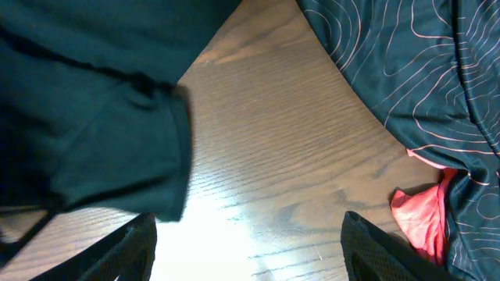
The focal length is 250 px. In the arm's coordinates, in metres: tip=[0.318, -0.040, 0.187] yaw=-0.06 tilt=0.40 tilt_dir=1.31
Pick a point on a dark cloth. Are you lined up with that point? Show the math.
Dark cloth: pixel (412, 49)
Going straight down, the gripper lands at: (233, 163)
Gap right in the image: about 0.192 m
Gap up in the image: about 0.128 m
Image right, in the arm's axes = (cos(yaw), sin(yaw)) = (cos(-0.06), sin(-0.06)) = (0.998, -0.060)
Image up, in the arm's axes = (-sin(yaw), cos(yaw)) = (0.060, 0.998)
Move = gap right * image right + gap up * image up = 0.192 * (0.998, -0.060) + 0.128 * (0.060, 0.998) = (0.199, 0.116) m
Target = tip + move = (0.318, -0.040) + (0.199, 0.116) = (0.517, 0.076) m
Length of the move = sqrt(0.199^2 + 0.116^2) = 0.230 m
Lined up (within 0.02 m)? 0.230 >= 0.02, so no
